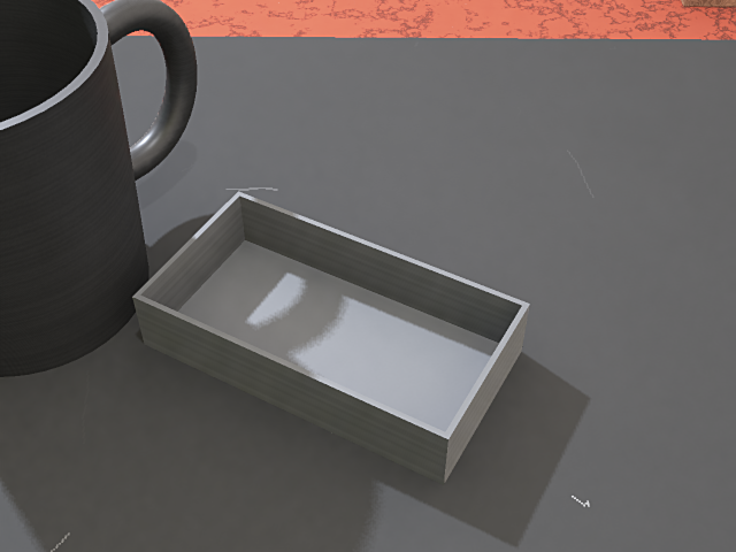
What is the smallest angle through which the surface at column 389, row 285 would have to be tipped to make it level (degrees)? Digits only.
90
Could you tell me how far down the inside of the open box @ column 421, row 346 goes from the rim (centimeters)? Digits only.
1.9
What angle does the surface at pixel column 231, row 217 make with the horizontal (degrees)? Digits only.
90
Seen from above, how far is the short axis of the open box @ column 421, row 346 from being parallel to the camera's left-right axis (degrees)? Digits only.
61
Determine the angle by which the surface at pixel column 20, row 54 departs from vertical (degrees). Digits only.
2
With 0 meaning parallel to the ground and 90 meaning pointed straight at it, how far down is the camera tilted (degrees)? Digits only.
46
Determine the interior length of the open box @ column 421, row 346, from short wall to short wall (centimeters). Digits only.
9.4
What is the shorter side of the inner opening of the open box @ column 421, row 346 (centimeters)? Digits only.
4.8
